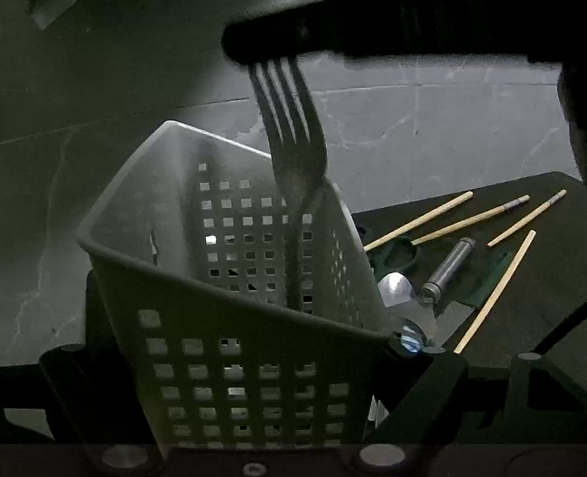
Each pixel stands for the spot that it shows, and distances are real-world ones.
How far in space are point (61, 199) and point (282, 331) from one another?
0.34 m

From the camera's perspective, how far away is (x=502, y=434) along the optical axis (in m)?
0.07

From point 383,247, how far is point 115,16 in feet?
1.07

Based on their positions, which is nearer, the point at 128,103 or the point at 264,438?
the point at 264,438

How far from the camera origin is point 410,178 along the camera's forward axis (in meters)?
0.51

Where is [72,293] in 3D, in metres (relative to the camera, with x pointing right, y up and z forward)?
(-0.229, -0.059, 0.415)

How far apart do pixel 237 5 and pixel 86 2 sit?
0.13 metres

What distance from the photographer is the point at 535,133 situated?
1.884 feet

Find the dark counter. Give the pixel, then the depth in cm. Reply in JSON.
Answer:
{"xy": [542, 318], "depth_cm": 32.9}

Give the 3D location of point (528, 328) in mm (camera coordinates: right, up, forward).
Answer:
(193, -74, 319)

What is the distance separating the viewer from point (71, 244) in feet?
1.29

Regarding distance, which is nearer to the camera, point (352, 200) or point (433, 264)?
point (433, 264)

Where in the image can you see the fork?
(295,158)

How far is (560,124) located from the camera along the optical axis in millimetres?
592

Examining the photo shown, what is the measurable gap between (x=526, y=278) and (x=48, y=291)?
0.48m

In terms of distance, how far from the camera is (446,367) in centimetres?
9.8

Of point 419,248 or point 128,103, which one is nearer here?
point 128,103

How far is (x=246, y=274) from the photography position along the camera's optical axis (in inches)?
8.34

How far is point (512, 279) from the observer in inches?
14.96

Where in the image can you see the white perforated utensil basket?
(244, 289)
